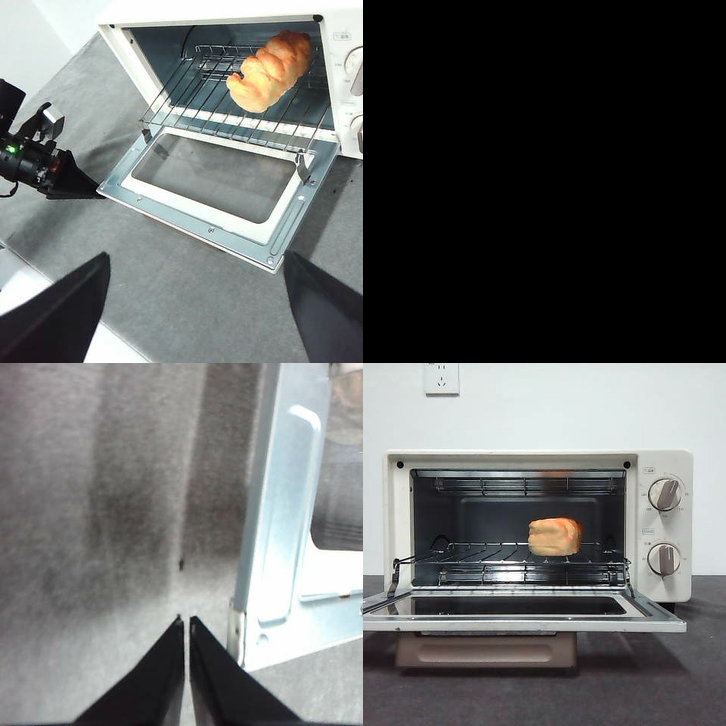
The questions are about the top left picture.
How far would I have to move to get from the surface at x=199, y=33 to the bread at x=269, y=70 in a straight line? No need to be exact.

approximately 21 centimeters

Compare the depth of the surface at x=199, y=33 and the surface at x=146, y=299. Which is farther?

the surface at x=199, y=33

How far is the surface at x=202, y=162 from where the picture was taken? No need to be exact.

approximately 50 centimeters

